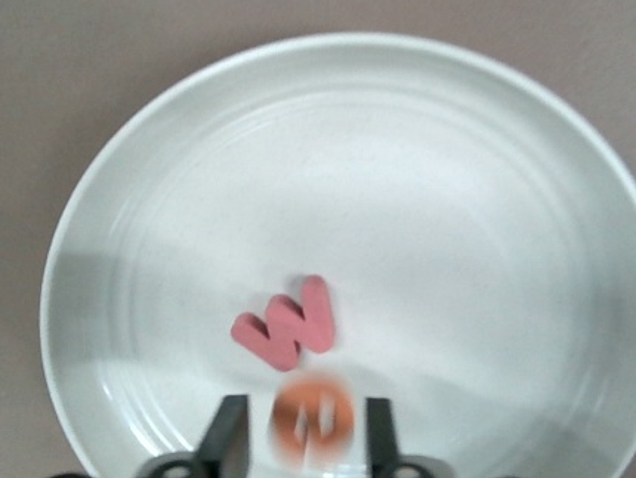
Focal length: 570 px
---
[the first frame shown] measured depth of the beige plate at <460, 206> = 0.19 m
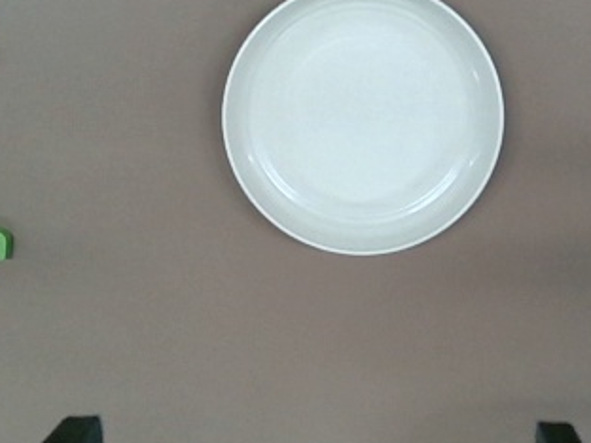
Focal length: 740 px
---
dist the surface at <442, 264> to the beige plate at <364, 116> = 0.13 m
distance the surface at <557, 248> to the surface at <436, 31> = 0.20 m
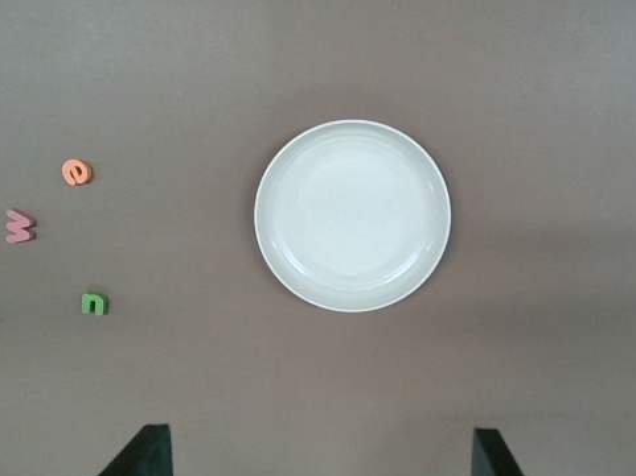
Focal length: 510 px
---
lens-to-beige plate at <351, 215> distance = 0.54 m
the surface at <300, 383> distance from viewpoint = 0.59 m
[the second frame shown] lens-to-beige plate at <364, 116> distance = 0.53 m
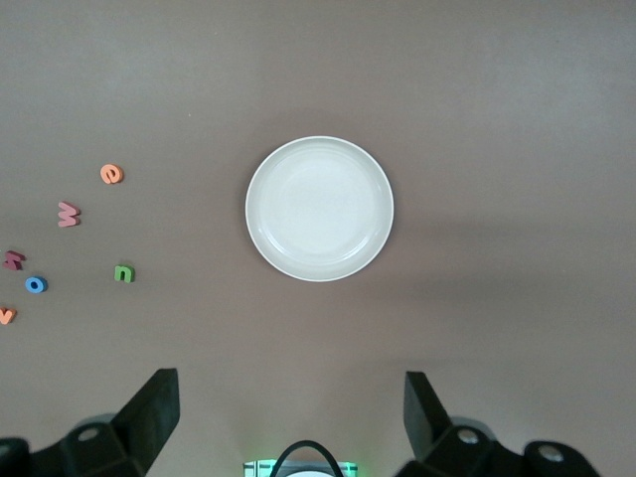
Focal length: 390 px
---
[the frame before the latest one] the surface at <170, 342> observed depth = 0.59 m
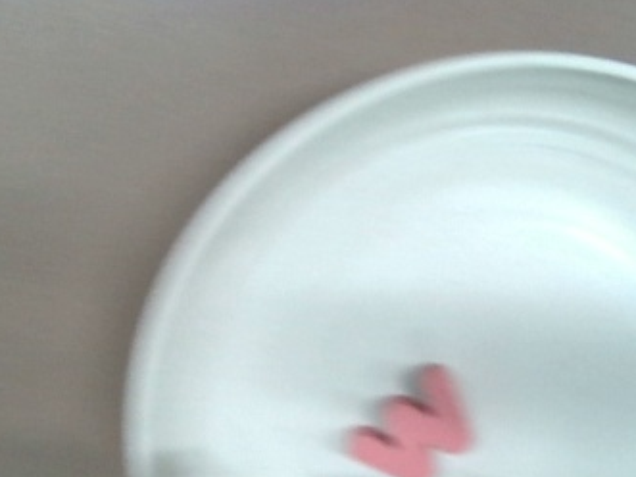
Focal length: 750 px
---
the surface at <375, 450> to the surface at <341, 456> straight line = 0.01 m
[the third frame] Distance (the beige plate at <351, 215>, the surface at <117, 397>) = 0.35 m
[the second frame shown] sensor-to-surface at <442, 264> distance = 0.57 m
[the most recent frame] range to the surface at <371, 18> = 0.20 m
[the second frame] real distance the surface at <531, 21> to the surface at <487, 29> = 0.03 m
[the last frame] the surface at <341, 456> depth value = 0.21 m
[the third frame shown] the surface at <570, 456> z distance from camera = 0.59 m
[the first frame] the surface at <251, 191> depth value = 0.19 m
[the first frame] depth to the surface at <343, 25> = 0.18 m
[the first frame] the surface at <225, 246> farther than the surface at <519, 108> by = 0.03 m
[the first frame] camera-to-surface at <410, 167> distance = 0.18 m
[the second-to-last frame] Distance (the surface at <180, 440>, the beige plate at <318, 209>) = 0.46 m
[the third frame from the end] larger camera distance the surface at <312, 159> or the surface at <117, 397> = the surface at <117, 397>
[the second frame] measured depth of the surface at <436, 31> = 0.50 m
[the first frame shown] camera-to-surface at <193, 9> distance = 0.18 m
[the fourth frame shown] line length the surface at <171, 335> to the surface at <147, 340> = 0.04 m
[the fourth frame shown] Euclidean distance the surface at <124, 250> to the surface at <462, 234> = 0.49 m
